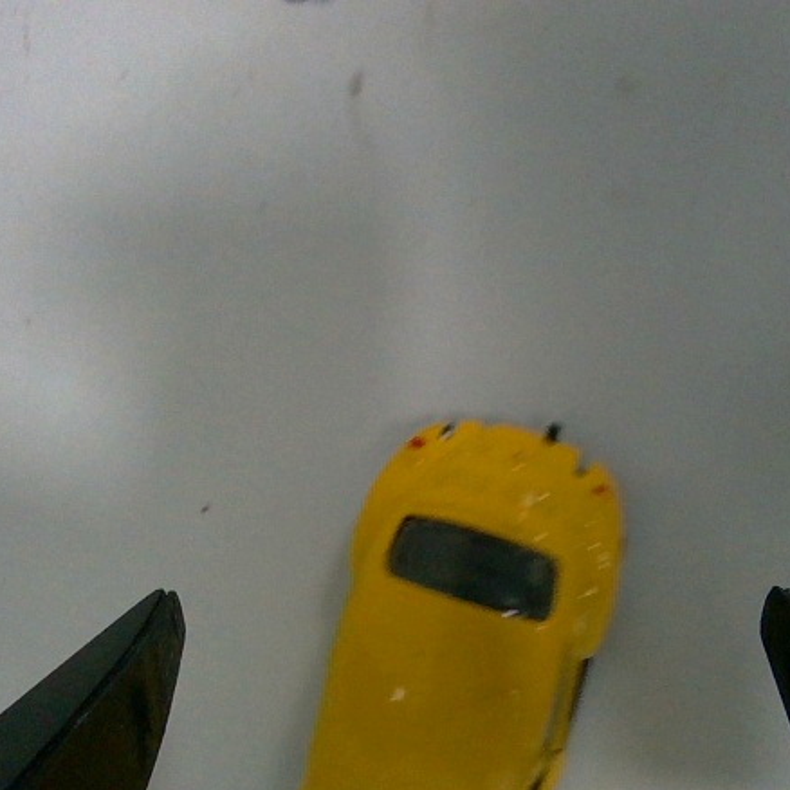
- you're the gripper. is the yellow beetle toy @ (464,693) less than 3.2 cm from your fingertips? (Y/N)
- Y
